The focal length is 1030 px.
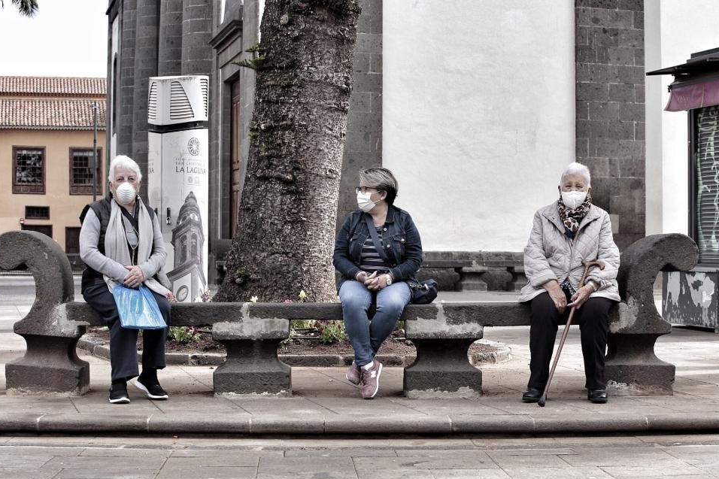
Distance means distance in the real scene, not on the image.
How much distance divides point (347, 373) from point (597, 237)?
1.93 m

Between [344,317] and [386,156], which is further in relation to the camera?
[386,156]

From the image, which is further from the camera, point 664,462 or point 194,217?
point 194,217

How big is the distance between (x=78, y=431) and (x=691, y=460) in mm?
3364

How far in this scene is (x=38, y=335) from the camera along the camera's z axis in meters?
6.91

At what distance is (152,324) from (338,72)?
3.59 metres

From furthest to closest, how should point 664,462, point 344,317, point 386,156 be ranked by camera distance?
1. point 386,156
2. point 344,317
3. point 664,462

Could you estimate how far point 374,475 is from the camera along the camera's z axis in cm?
489

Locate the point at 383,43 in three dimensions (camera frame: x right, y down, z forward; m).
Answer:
(0.40, -3.22, 16.92)

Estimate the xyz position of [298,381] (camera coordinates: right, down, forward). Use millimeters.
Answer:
(-467, 1083, 7843)

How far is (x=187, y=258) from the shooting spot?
461 inches

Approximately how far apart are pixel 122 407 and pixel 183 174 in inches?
224

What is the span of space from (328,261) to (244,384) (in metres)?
2.64

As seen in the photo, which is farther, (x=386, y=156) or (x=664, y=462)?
(x=386, y=156)

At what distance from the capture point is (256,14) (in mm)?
18584

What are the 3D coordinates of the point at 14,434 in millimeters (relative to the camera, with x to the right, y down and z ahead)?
(-1969, 1112, 5869)

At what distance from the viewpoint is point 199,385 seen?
7.58m

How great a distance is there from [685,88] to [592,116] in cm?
587

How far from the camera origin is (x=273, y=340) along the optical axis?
22.9 ft

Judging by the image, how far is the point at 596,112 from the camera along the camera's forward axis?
17889 millimetres

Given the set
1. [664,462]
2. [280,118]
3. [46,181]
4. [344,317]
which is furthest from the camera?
[46,181]

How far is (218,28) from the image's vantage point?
71.4ft

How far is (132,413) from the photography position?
6.22 meters
